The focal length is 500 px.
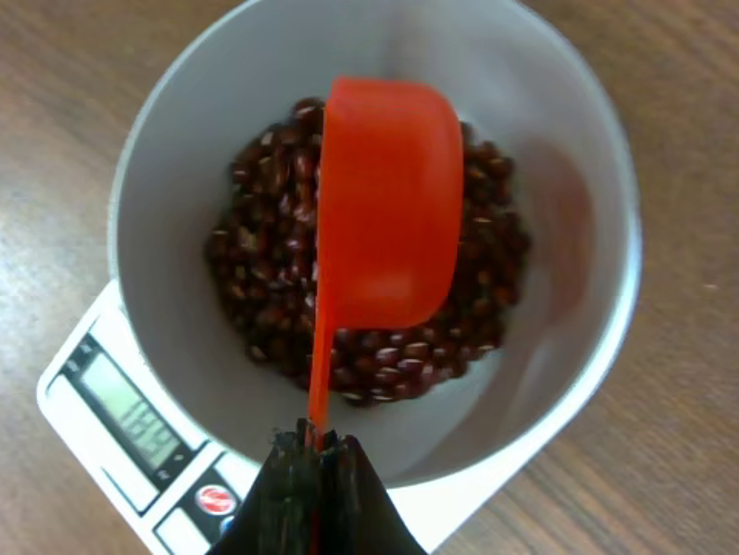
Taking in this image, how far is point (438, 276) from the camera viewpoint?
10.1 cm

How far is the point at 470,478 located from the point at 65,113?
238 mm

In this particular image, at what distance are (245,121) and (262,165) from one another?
14mm

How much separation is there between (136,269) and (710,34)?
211 millimetres

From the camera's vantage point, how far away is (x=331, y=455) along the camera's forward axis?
0.082 meters

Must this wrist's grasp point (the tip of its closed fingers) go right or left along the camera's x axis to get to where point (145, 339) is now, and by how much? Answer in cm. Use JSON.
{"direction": "left", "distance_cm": 4.7}

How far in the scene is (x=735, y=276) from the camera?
181 millimetres

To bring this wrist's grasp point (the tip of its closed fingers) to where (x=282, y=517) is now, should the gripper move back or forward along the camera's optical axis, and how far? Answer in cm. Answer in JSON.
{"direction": "back", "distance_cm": 3.3}

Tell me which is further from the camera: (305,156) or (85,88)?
(85,88)

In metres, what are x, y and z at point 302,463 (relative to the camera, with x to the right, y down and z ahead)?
(-0.011, 0.029, 0.078)

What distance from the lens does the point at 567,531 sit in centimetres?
18.1

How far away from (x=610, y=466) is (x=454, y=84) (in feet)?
0.457

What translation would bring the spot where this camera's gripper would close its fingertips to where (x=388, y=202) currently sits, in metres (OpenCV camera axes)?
(0.012, -0.049, 0.003)

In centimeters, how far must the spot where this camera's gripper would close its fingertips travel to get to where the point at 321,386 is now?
1.4

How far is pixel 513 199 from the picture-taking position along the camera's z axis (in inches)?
5.89

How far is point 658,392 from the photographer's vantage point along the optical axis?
181 mm

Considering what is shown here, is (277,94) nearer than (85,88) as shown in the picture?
Yes

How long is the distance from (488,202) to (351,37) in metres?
0.060

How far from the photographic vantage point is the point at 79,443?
19.6 centimetres

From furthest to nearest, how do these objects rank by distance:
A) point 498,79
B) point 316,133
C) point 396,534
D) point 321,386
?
point 316,133, point 498,79, point 321,386, point 396,534

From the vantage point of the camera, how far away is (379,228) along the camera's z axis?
0.097 m

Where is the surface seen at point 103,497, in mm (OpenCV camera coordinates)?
(-116, 96, 208)

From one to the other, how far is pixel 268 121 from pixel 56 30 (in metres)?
0.164

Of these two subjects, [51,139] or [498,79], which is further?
[51,139]

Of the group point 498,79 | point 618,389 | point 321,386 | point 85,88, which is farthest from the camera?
point 85,88

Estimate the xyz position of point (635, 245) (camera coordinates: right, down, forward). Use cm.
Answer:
(5.3, -0.6, 10.4)

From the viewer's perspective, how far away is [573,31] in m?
0.196
